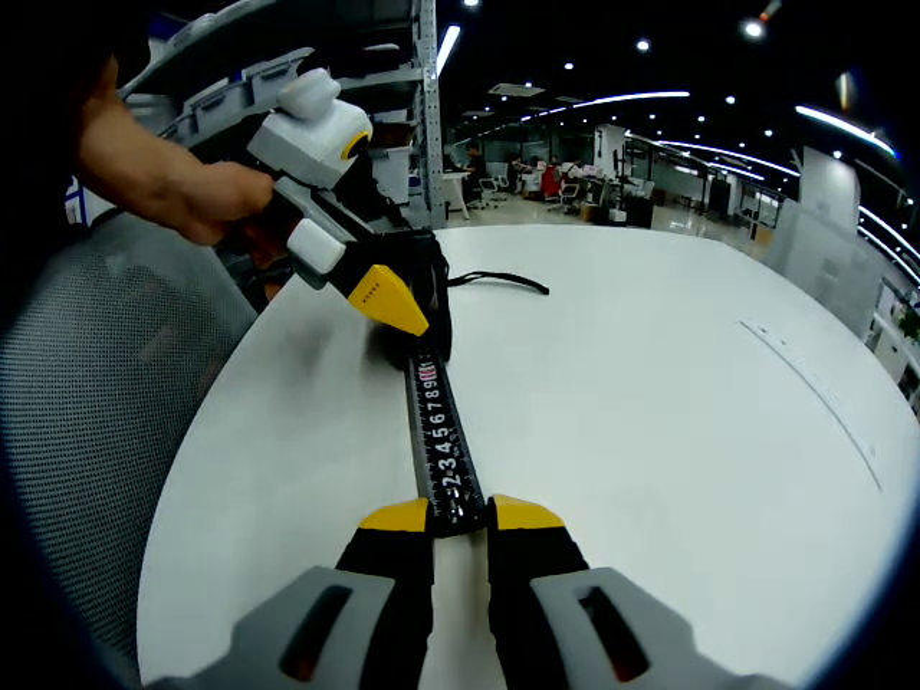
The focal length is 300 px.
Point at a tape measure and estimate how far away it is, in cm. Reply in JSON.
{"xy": [446, 473], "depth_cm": 12.7}
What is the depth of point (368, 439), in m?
0.163
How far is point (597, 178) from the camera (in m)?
3.897
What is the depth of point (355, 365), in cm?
21.9
